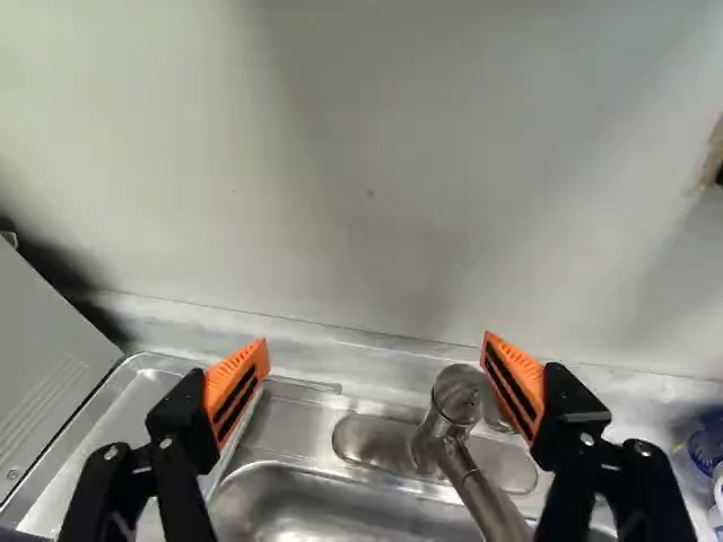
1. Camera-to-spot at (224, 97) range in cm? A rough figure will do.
Around 21 cm.
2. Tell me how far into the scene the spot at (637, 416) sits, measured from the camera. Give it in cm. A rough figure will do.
Around 36 cm.
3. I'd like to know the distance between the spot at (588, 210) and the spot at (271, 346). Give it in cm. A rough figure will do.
Around 40 cm.
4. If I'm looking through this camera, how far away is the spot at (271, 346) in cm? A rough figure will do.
Around 40 cm.
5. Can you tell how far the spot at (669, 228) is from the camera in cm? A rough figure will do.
Around 22 cm.
